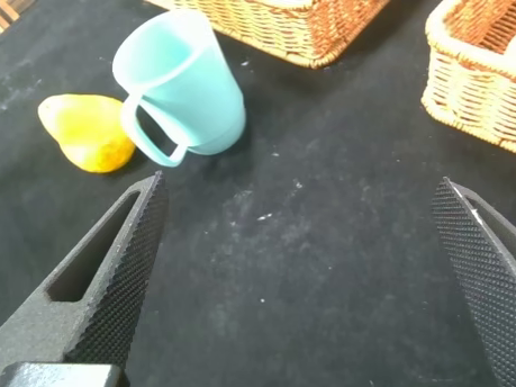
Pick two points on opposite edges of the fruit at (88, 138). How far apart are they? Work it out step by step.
Actual size ≈ 7.1 cm
Opposite edges: (75, 94), (99, 173)
Apparent size = √((99 - 75)² + (173 - 94)²) = 83 px
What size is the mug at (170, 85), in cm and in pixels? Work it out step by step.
Actual size ≈ 11.1 cm
Opposite edges: (142, 25), (204, 154)
Apparent size = √((204 - 142)² + (154 - 25)²) = 143 px
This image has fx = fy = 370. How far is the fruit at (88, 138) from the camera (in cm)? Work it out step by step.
Depth = focal length · actual size / apparent size = 370 · 7.1 / 83 = 31.7 cm
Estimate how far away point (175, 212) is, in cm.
31.4
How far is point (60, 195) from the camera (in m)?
0.369
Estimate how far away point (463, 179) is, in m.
0.249
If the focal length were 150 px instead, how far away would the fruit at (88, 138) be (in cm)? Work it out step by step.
Depth = focal length · actual size / apparent size = 150 · 7.1 / 83 = 12.8 cm
